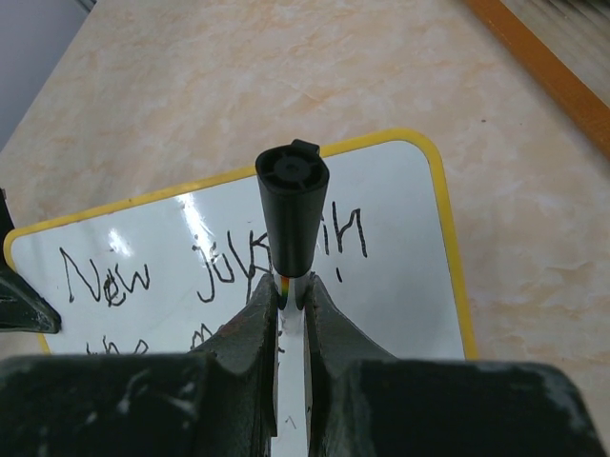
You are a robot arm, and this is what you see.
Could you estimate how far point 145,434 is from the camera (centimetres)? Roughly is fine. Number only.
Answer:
3
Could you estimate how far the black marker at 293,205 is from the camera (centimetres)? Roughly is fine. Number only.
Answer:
7
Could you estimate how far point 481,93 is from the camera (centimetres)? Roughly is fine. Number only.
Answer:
34
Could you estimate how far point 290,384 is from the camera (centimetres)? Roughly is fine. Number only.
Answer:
22
